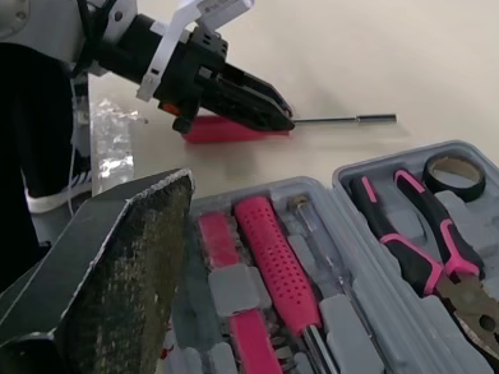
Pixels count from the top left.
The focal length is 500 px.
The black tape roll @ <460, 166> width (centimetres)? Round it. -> I'd say 4 centimetres.
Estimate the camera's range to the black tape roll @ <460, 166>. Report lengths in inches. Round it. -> 14 inches from the camera.
